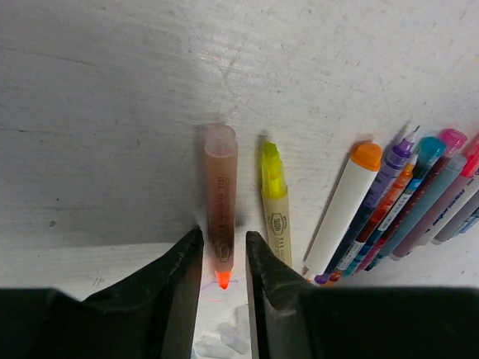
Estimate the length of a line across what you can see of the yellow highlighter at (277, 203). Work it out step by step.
Real span: about 1.1 cm
Opposite edges: (262, 204), (289, 203)
Apparent span = sqrt((289 - 262)^2 + (204 - 203)^2) = 27 px
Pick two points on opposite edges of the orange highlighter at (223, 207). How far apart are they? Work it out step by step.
Real span: about 1.1 cm
Opposite edges: (208, 207), (235, 207)
Apparent span = 235 - 208 = 27 px
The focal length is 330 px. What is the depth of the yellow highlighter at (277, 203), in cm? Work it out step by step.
Depth = focal length * real span / apparent span = 330 * 1.1 / 27 = 13.4 cm
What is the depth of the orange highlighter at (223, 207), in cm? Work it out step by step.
Depth = focal length * real span / apparent span = 330 * 1.1 / 27 = 13.4 cm
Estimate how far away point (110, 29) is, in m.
0.079
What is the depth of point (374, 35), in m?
0.104
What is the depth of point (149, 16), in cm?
8.0
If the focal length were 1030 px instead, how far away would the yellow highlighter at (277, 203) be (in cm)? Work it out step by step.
Depth = focal length * real span / apparent span = 1030 * 1.1 / 27 = 42.0 cm
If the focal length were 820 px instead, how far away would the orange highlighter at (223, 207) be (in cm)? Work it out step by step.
Depth = focal length * real span / apparent span = 820 * 1.1 / 27 = 33.4 cm
